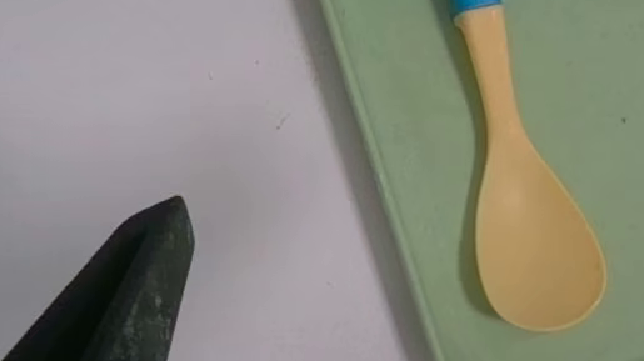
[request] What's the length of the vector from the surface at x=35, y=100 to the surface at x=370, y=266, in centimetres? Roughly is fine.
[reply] Approx. 11 centimetres.
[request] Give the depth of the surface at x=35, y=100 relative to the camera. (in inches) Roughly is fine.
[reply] Approx. 10 inches.
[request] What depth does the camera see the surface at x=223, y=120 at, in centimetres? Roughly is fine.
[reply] Approx. 26 centimetres.
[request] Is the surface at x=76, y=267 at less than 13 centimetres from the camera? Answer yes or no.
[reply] No.
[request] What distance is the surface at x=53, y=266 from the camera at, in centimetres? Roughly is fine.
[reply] Approx. 25 centimetres.
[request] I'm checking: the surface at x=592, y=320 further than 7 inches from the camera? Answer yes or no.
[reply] Yes.
